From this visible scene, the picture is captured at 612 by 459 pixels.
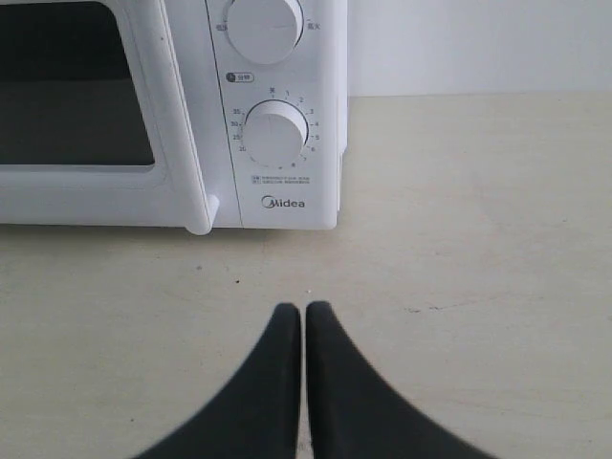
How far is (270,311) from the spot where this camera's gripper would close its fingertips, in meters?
0.240

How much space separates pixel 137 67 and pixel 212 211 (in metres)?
0.123

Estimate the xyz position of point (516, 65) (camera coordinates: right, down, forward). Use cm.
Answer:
(28.3, -19.2, 63.4)

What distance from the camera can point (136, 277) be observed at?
39.2 cm

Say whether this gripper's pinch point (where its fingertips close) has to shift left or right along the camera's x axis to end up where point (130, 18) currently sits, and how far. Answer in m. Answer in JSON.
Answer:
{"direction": "left", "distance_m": 0.103}

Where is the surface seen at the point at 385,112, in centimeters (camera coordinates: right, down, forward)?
(10.9, -13.0, 63.3)

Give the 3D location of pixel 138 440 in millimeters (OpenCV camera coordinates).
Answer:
(-97, 135, 278)

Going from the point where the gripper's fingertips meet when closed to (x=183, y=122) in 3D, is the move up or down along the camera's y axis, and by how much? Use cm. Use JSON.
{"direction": "up", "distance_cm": 9.1}

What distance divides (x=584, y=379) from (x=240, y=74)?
29.5 centimetres

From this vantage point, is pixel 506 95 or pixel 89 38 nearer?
pixel 89 38

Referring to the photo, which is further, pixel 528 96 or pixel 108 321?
pixel 528 96

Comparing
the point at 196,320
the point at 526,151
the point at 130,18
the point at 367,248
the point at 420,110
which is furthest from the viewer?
the point at 420,110

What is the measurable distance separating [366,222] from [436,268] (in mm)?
82

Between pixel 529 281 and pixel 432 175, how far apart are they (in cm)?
16.6

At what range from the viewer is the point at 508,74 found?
64.2 cm

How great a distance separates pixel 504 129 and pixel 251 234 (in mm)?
346

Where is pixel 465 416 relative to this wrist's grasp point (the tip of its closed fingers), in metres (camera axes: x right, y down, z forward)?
(0.095, 0.090, 0.160)

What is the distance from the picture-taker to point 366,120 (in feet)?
2.024

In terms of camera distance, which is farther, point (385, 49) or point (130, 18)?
point (385, 49)

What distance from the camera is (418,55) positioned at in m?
0.639

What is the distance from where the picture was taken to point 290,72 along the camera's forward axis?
0.315 m

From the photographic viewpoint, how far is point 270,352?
8.9cm

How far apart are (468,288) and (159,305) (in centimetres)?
23.8

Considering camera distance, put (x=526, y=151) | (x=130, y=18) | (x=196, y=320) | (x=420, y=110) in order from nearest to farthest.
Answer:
(x=130, y=18) < (x=196, y=320) < (x=526, y=151) < (x=420, y=110)

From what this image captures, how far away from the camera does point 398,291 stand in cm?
36.4

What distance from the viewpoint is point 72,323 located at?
13.95 inches

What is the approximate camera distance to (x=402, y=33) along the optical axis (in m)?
0.624
